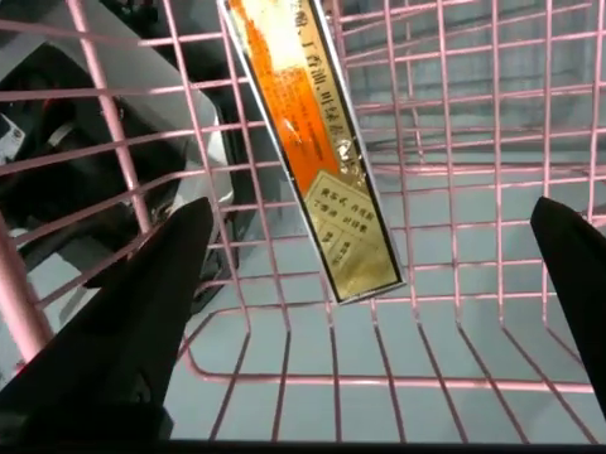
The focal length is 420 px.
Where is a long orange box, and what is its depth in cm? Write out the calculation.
Position in the image: (313, 139)
Edges: (281, 154), (356, 129)
Size in the image = sqrt((356 - 281)^2 + (154 - 129)^2) = 79 px
Actual size ≈ 3.2 cm
Depth = focal length * actual size / size in the image = 420 * 3.2 / 79 = 17.0 cm
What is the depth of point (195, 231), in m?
0.122
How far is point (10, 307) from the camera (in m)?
0.124
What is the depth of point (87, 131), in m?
0.667
